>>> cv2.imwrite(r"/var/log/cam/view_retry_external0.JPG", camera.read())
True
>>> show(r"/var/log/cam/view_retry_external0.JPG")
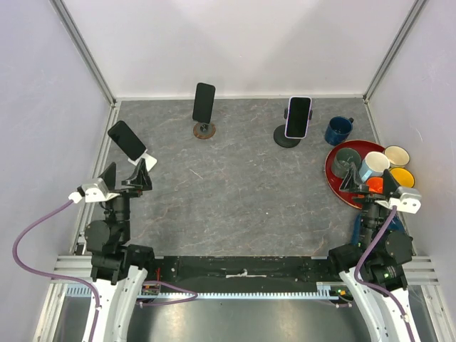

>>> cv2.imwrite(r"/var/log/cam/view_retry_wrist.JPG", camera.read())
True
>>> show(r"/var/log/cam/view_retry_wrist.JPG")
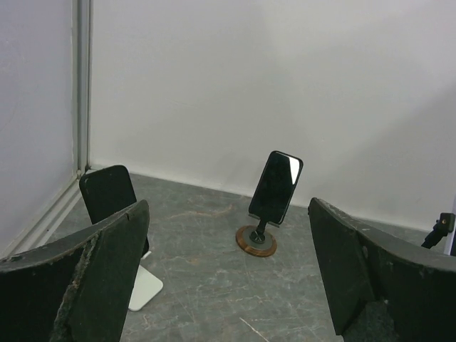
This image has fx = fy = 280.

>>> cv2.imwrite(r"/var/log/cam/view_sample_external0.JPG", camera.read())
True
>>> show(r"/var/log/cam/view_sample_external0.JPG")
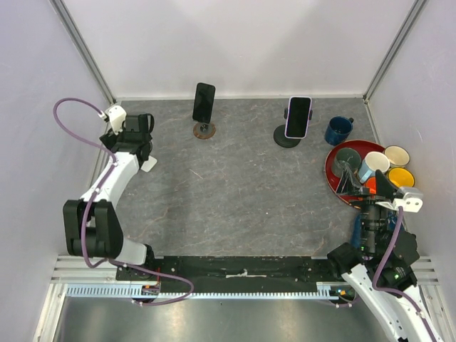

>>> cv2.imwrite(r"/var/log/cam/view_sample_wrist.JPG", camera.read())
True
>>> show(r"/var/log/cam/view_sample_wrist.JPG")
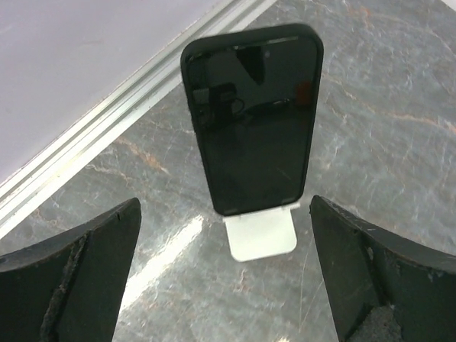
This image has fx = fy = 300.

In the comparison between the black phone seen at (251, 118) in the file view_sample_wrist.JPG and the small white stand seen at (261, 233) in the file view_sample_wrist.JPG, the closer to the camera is the black phone.
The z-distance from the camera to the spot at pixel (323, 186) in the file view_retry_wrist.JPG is 81.3 cm.
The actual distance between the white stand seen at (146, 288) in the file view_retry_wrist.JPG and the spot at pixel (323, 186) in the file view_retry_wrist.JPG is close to 56.5 cm.
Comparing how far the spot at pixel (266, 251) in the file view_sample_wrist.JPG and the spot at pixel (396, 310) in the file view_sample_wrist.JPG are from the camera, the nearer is the spot at pixel (396, 310) in the file view_sample_wrist.JPG.
